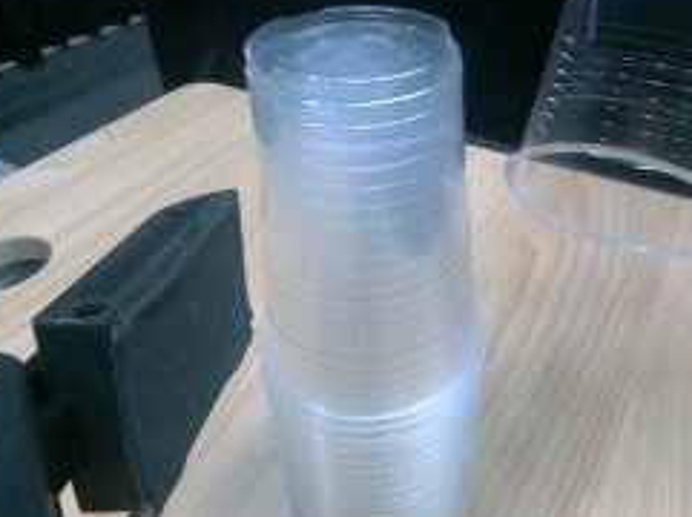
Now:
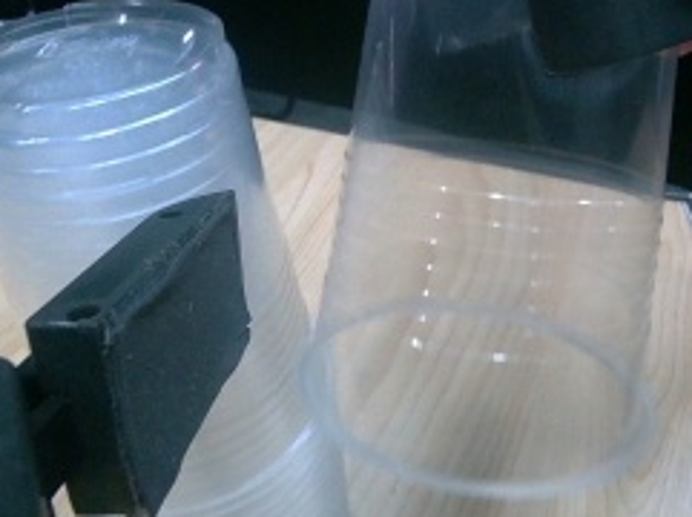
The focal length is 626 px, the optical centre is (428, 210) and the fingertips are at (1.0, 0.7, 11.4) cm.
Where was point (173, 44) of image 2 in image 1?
[416, 45]
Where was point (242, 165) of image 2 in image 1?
[453, 146]
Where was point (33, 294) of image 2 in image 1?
[291, 229]
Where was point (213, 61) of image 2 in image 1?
[448, 61]
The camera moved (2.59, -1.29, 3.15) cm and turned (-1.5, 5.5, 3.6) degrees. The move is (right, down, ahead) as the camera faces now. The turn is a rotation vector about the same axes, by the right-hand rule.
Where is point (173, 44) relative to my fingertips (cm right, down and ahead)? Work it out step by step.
Match in image 1: (416, 45)
Lens distortion: small
Corrected for the turn = (416, 45) rotated by (1.5, -5.5, -3.6) degrees = (344, 29)
Parallax in x = 344 - 173 = 171 px
Pixels from centre = 344 - 428 = -84 px
Depth = (focal length × move right - pixels from centre × move ahead) / parallax = (626 × 2.59 - (-84) × 3.15) / 171 = (1621.34 - (-264.6)) / 171 = 1885.94 / 171 = 11.0 cm
Right of the camera = (x - centre x) × depth / focal length = (173 - 428) × 11.0 / 626 = -4.5 cm
Down from the camera = (y - centre y) × depth / focal length = (44 - 210) × 11.0 / 626 = -2.9 cm
Offset = (right, down, depth) - fingertips = (-4.5, -2.9, 11.0) - (1.0, 0.7, 11.4) = (-5.5, -3.6, -0.4) cm
If I closed now, would that point be between the fingertips? no
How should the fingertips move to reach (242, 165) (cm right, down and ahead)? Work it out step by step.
Match in image 1: (453, 146)
Lens distortion: small
Corrected for the turn = (453, 146) rotated by (1.5, -5.5, -3.6) degrees = (388, 130)
Parallax in x = 388 - 242 = 146 px
Pixels from centre = 388 - 428 = -40 px
Depth = (focal length × move right - pixels from centre × move ahead) / parallax = (626 × 2.59 - (-40) × 3.15) / 146 = (1621.34 - (-126)) / 146 = 1747.34 / 146 = 12.0 cm
Right of the camera = (x - centre x) × depth / focal length = (242 - 428) × 12.0 / 626 = -3.6 cm
Down from the camera = (y - centre y) × depth / focal length = (165 - 210) × 12.0 / 626 = -0.9 cm
Offset = (right, down, depth) - fingertips = (-3.6, -0.9, 12.0) - (1.0, 0.7, 11.4) = (-4.6, -1.6, 0.6) cm
If I closed now, would that point be between the fingertips? maybe
